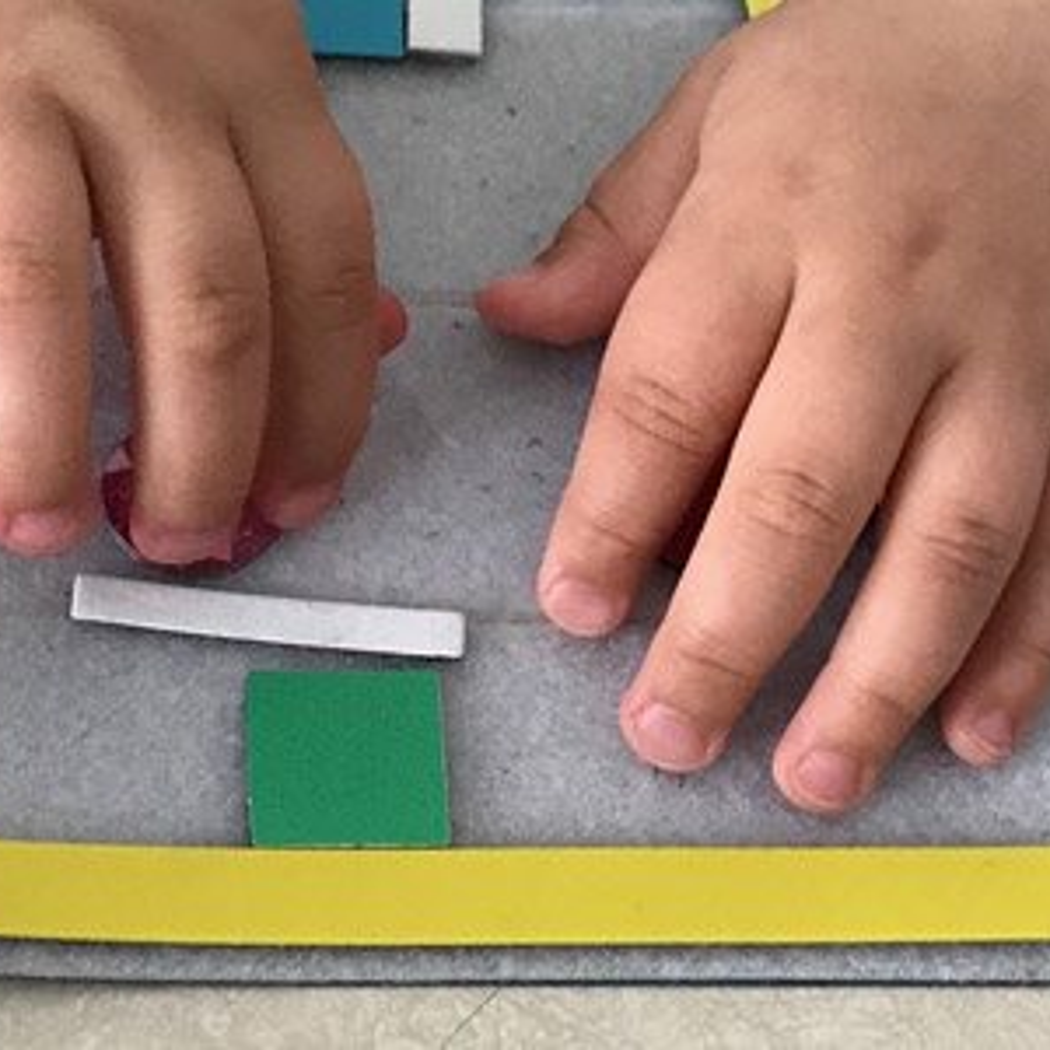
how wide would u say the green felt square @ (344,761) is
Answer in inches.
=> Around 1.0 in.
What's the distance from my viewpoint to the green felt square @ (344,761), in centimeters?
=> Around 48.6 cm.
